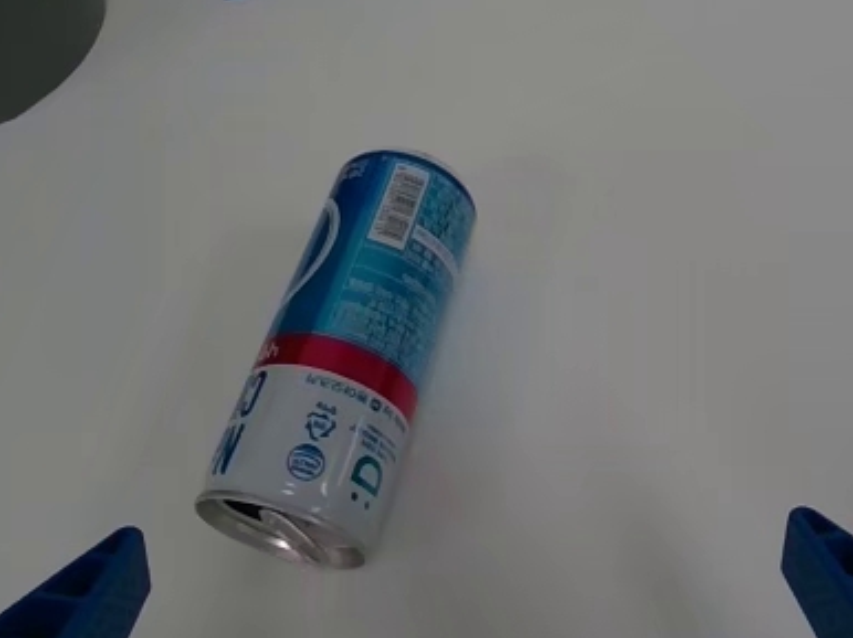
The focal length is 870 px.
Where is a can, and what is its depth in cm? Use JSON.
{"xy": [317, 447], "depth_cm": 23.9}
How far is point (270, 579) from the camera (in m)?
0.27
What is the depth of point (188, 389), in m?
0.31
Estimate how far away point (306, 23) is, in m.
0.42
